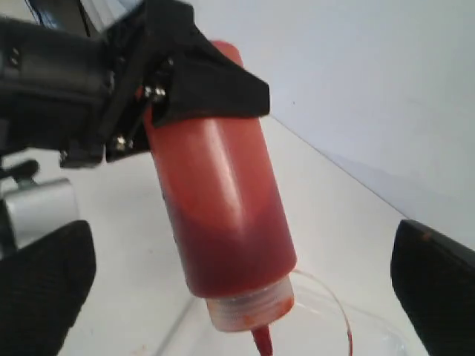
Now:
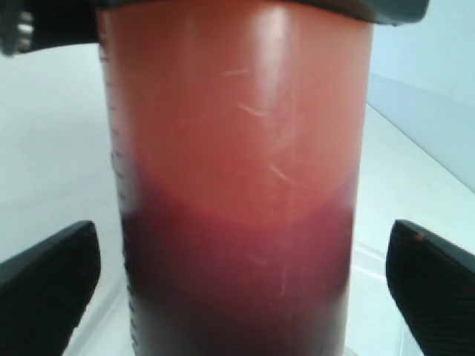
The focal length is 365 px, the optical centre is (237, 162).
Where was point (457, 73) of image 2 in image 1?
[422, 163]
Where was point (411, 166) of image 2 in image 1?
hidden
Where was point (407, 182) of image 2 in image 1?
hidden
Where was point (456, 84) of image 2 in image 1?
[424, 172]
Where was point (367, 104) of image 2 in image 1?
[364, 187]
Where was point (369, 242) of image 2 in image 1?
[364, 311]
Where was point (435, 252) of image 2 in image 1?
on the gripper
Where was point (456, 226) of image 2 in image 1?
hidden
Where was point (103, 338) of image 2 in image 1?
out of view
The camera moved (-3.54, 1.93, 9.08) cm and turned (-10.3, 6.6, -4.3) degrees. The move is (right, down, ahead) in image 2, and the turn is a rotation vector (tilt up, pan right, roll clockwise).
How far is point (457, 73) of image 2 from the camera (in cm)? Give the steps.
Same point in image 1: (422, 163)
Lens distortion: small
With the camera's turn undone = (422, 163) rotated by (10.3, -6.6, 4.3) degrees = (376, 110)
Disparity in x = 376 - 457 = -81 px
Pixels from centre = 376 - 237 = 139 px
Depth = (focal length × move right - pixels from centre × move ahead) / disparity = (365 × (-3.54) - 139 × 9.08) / (-81) = (-1292.1 - 1262.12) / (-81) = -2554.22 / (-81) = 31.5 cm
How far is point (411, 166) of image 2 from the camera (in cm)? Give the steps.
Same point in image 1: hidden, so can't triangulate
Estimated depth ≈ 36.5 cm
